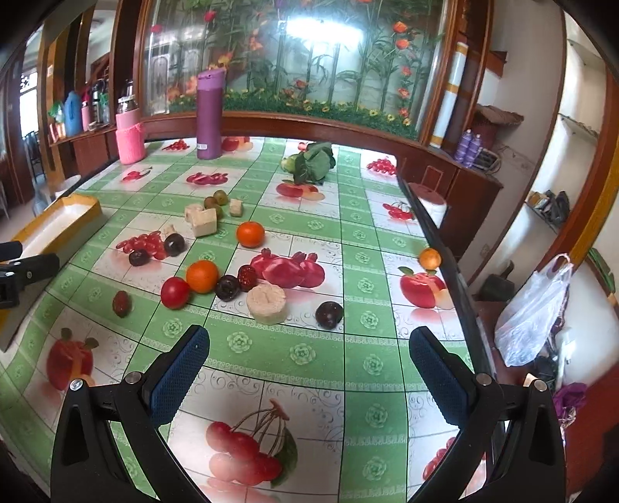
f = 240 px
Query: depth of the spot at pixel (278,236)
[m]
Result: 0.319
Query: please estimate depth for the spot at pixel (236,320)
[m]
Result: 0.217
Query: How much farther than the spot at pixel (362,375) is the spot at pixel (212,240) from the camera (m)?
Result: 0.103
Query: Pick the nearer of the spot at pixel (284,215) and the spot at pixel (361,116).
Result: spot at pixel (284,215)
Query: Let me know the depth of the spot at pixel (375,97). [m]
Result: 1.097
